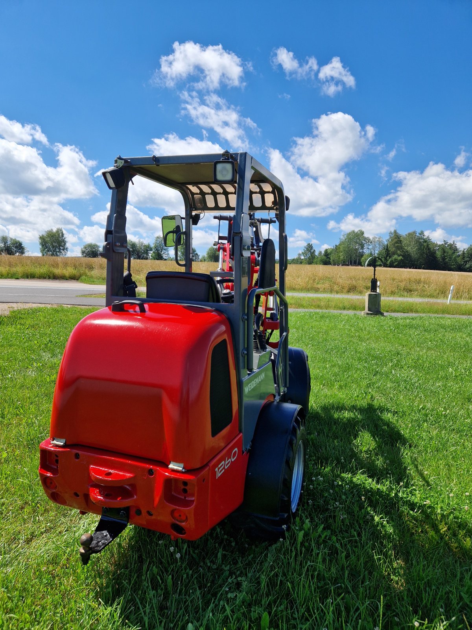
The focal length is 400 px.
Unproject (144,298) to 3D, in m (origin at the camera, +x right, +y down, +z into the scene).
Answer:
(-0.61, -0.11, 2.65)

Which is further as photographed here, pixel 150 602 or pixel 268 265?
pixel 268 265

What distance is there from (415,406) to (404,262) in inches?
2974

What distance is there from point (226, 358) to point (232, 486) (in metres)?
0.72

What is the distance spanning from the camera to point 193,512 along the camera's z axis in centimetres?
188

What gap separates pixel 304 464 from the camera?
3.18 m

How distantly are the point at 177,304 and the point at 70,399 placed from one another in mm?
790

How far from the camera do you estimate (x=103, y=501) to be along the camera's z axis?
1981mm

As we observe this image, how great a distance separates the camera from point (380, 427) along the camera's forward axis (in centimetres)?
433

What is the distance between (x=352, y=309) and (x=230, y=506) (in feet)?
48.4

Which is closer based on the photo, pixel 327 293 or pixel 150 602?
pixel 150 602

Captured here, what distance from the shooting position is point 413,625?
2021 mm

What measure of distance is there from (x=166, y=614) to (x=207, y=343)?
1407 millimetres

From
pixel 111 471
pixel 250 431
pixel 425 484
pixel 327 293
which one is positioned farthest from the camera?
pixel 327 293

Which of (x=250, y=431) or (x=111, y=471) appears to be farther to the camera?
(x=250, y=431)

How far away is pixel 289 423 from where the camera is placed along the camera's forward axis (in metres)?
2.66

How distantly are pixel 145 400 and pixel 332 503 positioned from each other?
1789mm

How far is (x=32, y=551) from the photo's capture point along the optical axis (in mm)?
2463

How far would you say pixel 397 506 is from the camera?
9.76 ft

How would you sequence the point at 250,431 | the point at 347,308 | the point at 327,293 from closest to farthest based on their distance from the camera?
1. the point at 250,431
2. the point at 347,308
3. the point at 327,293

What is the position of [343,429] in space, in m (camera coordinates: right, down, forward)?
(1.14, 1.21, 4.26)

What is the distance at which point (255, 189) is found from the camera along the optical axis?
3551 mm

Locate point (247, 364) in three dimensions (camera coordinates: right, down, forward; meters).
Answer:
(0.07, 0.30, 2.47)
